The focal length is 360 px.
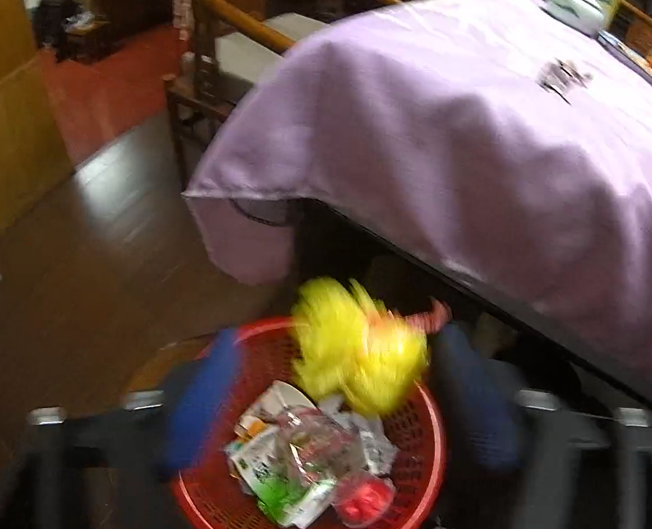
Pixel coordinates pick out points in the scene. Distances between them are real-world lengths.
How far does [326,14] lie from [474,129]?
105.4 centimetres

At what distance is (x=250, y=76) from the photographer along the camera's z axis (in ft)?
2.126

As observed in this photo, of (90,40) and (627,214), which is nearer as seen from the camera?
(627,214)

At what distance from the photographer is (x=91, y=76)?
179.8 centimetres

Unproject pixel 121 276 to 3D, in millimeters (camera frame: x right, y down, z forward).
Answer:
(-594, 43, 919)

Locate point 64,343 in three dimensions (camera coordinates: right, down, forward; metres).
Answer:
(-0.712, 0.229, 0.765)

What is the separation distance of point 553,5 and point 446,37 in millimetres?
622

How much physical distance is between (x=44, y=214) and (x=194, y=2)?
0.994 m

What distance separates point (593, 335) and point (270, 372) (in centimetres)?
28.1

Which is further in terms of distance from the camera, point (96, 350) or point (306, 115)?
point (96, 350)

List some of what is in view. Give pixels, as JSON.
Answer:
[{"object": "yellow foam fruit net", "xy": [363, 353]}]

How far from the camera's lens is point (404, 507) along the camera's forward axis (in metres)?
0.227

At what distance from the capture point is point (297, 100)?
189mm

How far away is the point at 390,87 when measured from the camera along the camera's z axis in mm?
163

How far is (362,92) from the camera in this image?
0.169m

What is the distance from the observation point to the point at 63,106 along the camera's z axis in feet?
5.189

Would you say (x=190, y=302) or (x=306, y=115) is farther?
(x=190, y=302)

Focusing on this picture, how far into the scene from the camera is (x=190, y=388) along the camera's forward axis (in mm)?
91
